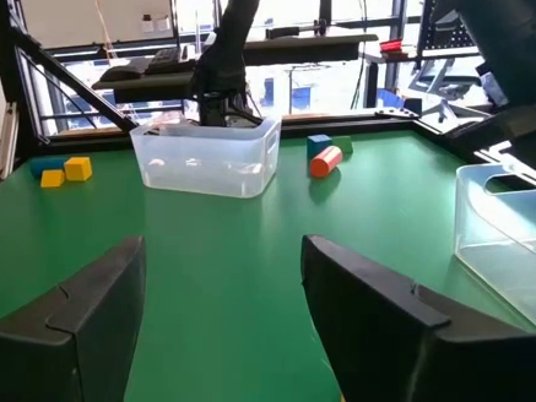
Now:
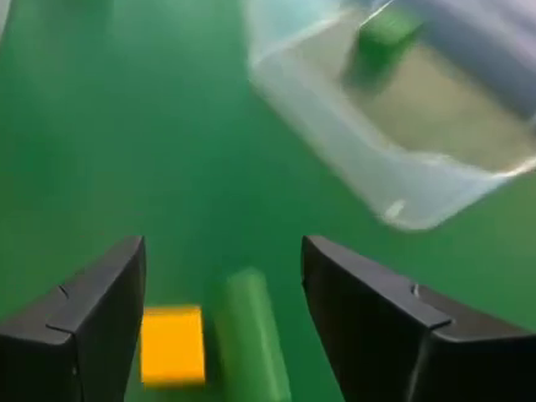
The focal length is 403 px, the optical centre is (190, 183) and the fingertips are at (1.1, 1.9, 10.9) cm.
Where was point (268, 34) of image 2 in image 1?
[477, 230]
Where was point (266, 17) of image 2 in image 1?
[477, 214]
